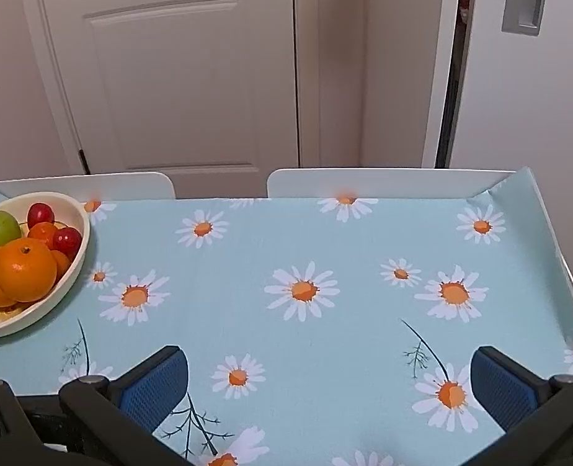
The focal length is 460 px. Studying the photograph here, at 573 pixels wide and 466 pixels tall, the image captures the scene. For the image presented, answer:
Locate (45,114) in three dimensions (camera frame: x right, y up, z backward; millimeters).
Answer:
(-803, 390, -1349)

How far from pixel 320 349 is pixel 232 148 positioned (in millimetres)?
1198

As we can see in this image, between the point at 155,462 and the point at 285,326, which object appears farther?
the point at 285,326

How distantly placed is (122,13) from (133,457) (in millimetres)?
1383

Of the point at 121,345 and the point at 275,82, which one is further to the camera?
the point at 275,82

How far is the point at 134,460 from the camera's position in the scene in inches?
2.49

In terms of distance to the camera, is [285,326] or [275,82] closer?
[285,326]

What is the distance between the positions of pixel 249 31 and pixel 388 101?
598mm

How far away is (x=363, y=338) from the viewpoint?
0.364 metres

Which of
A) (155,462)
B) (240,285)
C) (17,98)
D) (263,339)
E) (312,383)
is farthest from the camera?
(17,98)

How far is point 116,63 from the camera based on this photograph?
1.286 meters

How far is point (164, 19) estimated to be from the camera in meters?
1.195

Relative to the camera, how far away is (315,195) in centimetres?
49.1

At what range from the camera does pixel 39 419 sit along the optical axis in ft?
0.262

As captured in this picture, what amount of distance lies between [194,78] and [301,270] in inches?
41.98

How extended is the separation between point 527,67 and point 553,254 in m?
0.227

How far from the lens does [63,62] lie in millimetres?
1279

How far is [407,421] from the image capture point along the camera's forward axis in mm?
304

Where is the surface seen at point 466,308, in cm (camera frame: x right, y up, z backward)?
(15.5, -6.6, -37.6)

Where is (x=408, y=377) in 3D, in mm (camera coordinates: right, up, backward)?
(92, -110, -333)

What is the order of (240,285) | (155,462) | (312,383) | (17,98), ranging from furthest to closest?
(17,98), (240,285), (312,383), (155,462)

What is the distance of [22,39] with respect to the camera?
3.814 feet
